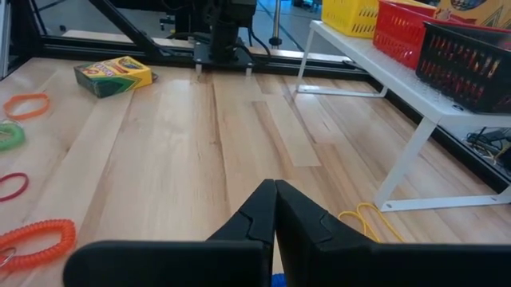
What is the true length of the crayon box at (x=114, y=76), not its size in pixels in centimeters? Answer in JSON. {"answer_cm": 11.4}
